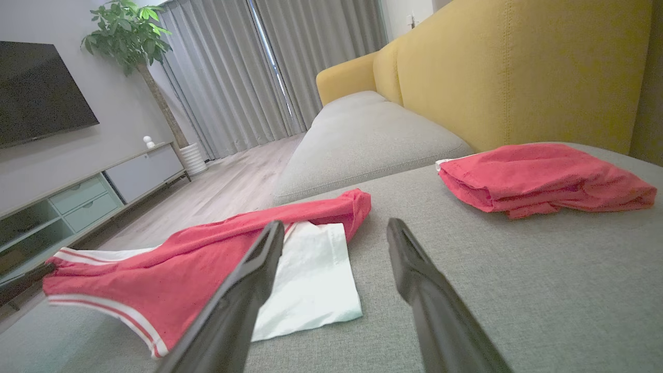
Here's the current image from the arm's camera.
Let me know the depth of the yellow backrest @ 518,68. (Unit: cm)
48.5 centimetres
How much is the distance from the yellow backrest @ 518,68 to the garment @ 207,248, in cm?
63.0 centimetres
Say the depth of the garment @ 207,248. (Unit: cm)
28.5 centimetres
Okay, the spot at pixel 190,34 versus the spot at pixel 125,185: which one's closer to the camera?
the spot at pixel 125,185
